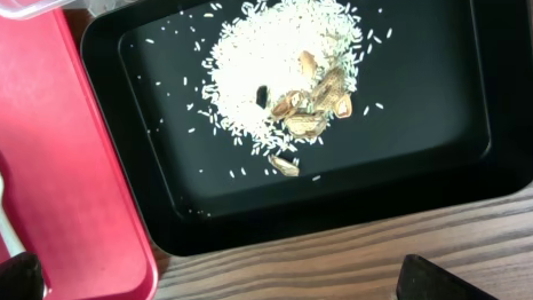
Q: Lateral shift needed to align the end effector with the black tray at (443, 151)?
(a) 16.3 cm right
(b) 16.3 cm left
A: (a)
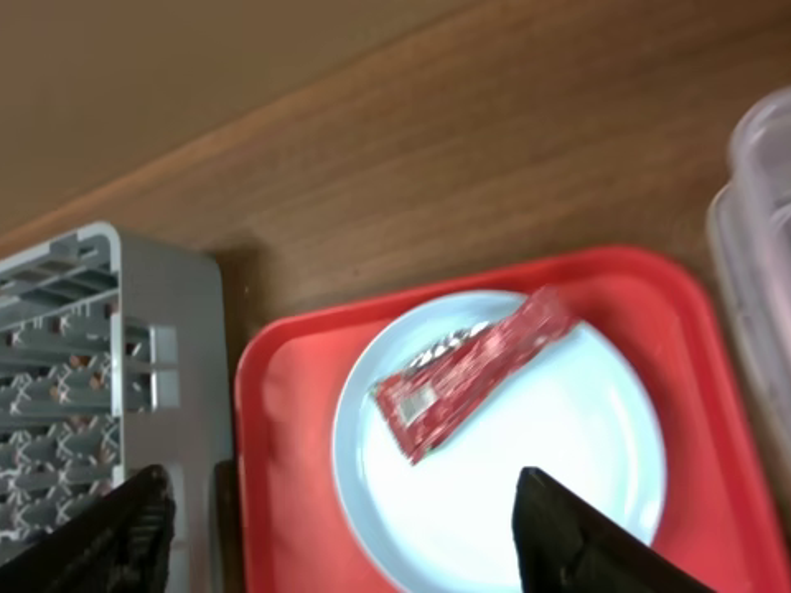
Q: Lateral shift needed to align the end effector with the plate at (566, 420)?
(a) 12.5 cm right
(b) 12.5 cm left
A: (a)
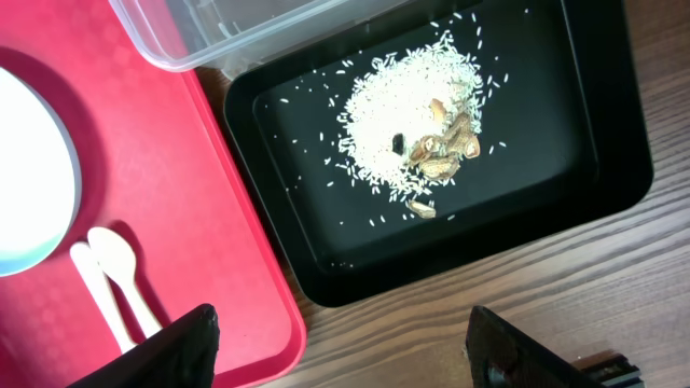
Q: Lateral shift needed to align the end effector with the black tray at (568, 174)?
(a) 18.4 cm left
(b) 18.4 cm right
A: (b)
